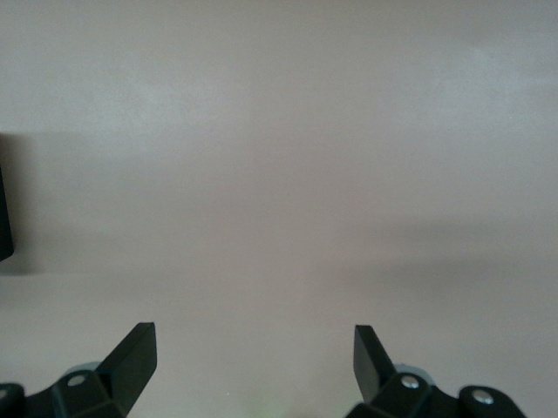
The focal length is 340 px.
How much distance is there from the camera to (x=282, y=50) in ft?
1.772

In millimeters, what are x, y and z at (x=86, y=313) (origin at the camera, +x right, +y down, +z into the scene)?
(-365, 195, 628)

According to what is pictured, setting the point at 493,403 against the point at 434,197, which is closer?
the point at 493,403

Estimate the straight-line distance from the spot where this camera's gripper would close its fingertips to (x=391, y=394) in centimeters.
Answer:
7.8

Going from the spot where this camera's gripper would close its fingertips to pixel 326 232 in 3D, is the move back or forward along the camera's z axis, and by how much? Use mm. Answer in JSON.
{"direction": "forward", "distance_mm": 427}

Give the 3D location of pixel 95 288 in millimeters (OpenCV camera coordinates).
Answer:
(-343, 145, 619)

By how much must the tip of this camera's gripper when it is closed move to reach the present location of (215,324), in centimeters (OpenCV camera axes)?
(-11.1, 15.3, 46.2)

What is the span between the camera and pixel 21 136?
0.573 meters

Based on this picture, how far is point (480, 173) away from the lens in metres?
0.566

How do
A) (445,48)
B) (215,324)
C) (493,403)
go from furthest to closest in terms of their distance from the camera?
(215,324) → (445,48) → (493,403)

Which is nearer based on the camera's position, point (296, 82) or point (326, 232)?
point (296, 82)

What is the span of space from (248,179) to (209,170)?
67 millimetres

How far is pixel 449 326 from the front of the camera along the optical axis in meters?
0.616

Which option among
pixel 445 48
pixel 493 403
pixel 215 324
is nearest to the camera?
pixel 493 403

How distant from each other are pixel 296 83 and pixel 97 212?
0.412 m

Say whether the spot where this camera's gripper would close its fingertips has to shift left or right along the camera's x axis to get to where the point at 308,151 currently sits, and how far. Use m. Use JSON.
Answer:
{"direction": "right", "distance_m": 0.056}

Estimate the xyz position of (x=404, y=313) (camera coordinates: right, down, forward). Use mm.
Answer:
(226, 188, 613)

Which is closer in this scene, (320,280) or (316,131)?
(316,131)

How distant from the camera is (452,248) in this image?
59.0 cm

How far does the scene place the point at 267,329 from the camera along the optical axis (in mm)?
625

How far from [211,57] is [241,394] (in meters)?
0.615

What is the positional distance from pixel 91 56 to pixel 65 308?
455 millimetres

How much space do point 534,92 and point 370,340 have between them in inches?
23.96

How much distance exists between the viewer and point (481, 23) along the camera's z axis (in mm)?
526

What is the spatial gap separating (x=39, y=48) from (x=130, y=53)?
0.150 metres

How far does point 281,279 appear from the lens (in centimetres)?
60.7

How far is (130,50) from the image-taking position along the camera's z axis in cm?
54.5
